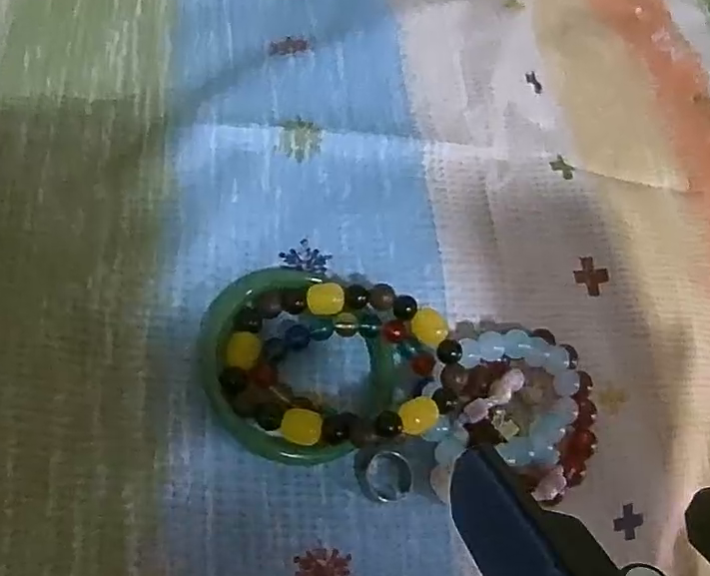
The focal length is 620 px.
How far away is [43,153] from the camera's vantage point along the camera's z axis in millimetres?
224

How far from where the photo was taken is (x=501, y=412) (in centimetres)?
24.3

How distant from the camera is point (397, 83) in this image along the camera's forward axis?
0.297m

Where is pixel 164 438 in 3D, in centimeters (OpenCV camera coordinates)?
(-6.4, 5.3, 20.0)

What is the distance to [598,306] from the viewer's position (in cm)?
28.6

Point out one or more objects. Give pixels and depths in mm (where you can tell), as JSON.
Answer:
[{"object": "small ring", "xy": [382, 478]}, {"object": "striped cloth", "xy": [93, 24], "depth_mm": 257}, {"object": "green bangle", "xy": [228, 413]}]

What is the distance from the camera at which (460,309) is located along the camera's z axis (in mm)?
260

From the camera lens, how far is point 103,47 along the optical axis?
0.833 feet

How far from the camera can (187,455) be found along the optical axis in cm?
20.0

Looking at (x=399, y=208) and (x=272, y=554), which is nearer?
(x=272, y=554)

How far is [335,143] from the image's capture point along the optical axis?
0.271 m

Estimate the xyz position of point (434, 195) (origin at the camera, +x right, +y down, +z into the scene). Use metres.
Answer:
(0.037, -0.042, 0.277)

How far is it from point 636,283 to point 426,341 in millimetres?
145

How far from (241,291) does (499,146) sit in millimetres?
157

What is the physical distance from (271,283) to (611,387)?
167 mm

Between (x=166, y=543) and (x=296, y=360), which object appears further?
(x=296, y=360)

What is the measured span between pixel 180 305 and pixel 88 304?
0.112ft

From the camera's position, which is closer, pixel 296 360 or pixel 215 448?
pixel 215 448
